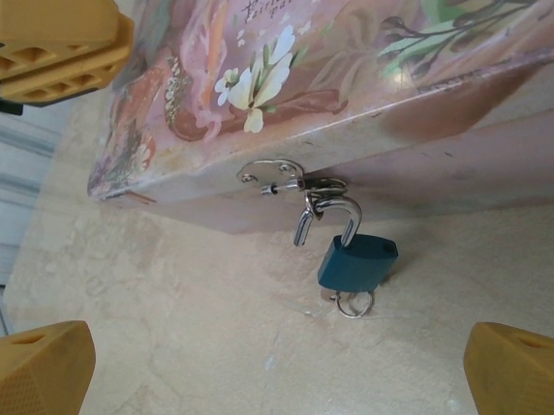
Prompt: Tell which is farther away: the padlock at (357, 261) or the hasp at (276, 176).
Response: padlock

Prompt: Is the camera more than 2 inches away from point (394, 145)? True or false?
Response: True

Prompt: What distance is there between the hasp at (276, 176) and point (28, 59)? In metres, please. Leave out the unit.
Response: 0.102

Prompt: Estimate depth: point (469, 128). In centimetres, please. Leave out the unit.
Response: 7.6

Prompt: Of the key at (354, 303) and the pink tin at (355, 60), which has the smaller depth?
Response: pink tin

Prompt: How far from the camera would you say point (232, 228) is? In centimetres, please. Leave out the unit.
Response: 21.7

